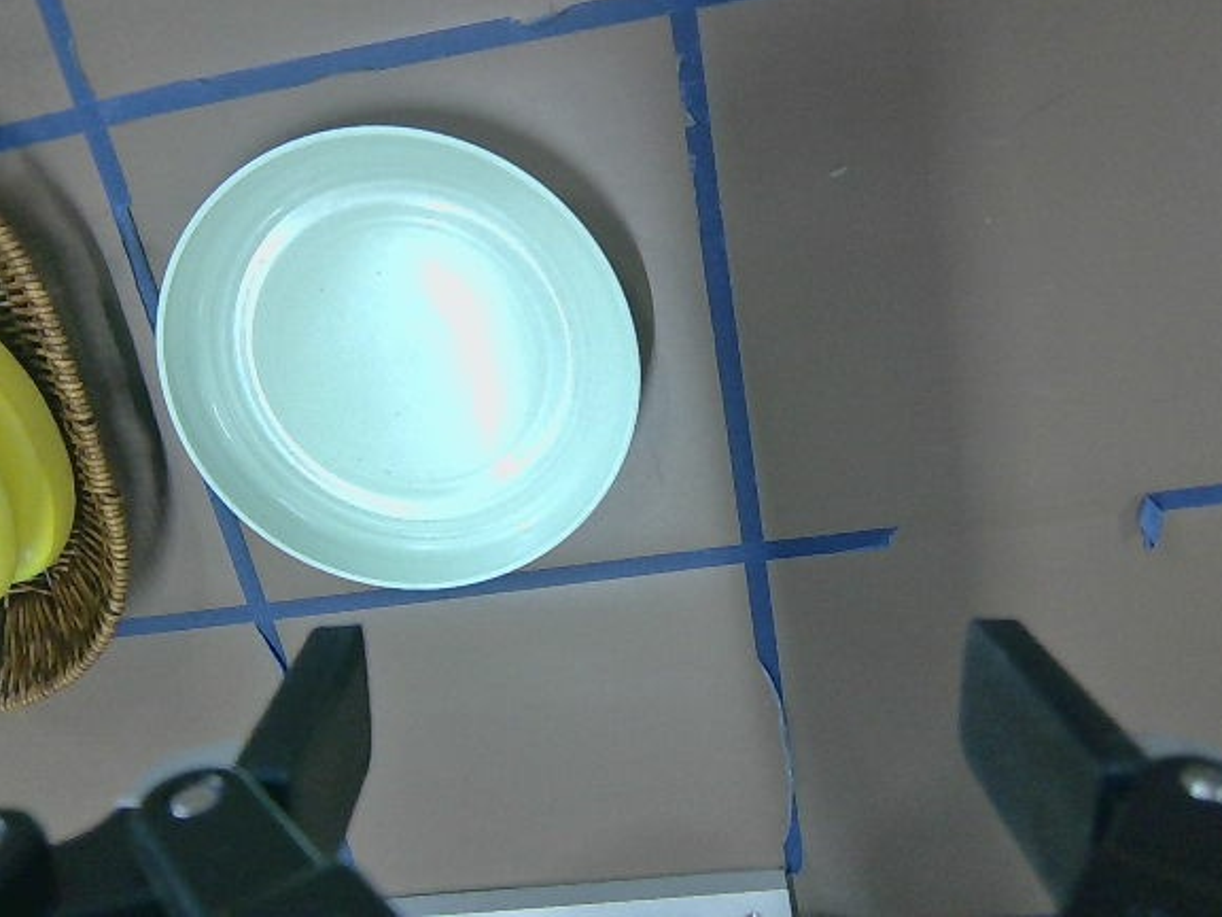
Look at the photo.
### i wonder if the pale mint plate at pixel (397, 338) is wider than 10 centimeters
Yes

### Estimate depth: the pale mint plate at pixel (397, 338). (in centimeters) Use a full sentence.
Along the camera's viewing axis, the pale mint plate at pixel (397, 338) is 41.4 centimeters out.

